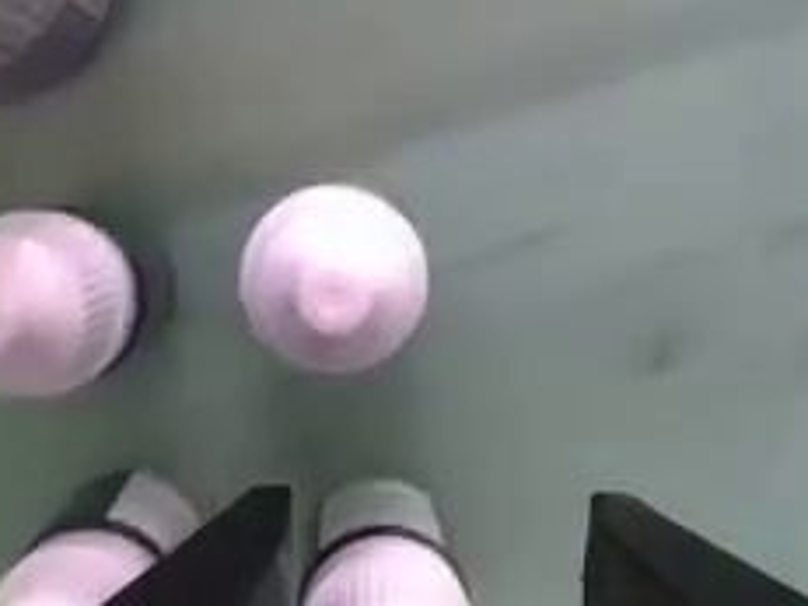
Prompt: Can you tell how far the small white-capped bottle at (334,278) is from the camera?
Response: Approximately 10 cm.

